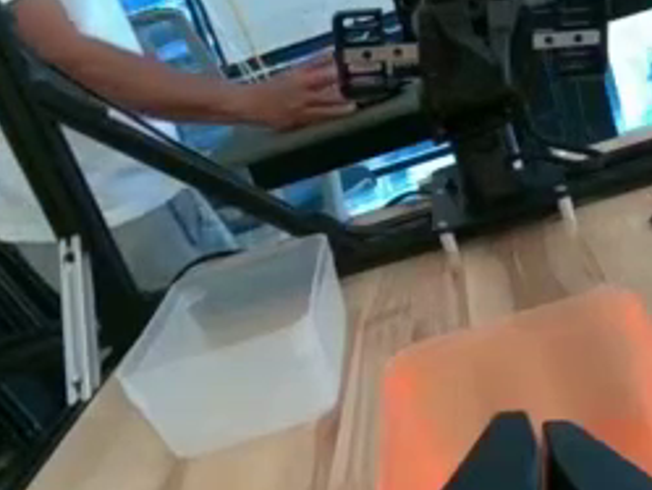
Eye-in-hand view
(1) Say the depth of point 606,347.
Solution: 409 mm.
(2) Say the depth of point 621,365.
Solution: 409 mm.
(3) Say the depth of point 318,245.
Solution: 676 mm.
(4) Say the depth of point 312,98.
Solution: 1120 mm.
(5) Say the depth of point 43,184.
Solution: 776 mm.
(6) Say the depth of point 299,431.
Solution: 532 mm.
